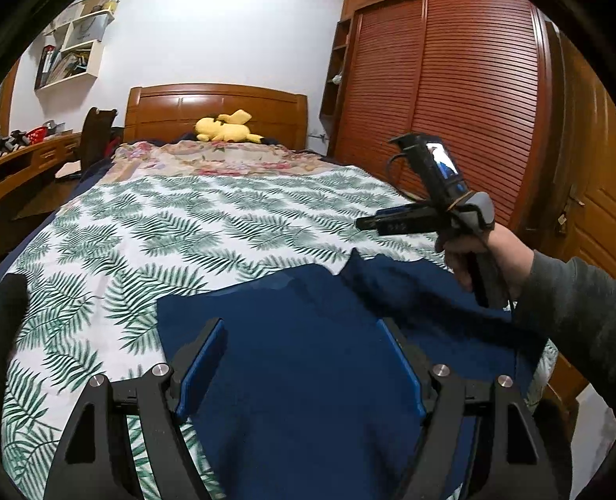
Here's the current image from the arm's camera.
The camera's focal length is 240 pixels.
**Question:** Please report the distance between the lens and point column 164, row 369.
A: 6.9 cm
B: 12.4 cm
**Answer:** A

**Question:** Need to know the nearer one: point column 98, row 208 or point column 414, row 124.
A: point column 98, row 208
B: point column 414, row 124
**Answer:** A

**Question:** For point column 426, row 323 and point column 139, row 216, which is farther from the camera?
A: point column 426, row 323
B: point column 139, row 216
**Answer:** B

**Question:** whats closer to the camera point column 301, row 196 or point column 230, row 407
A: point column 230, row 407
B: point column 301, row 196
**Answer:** A

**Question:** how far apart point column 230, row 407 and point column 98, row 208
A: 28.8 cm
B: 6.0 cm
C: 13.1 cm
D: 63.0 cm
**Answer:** D

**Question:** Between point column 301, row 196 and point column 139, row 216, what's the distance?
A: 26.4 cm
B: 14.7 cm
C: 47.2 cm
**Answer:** C

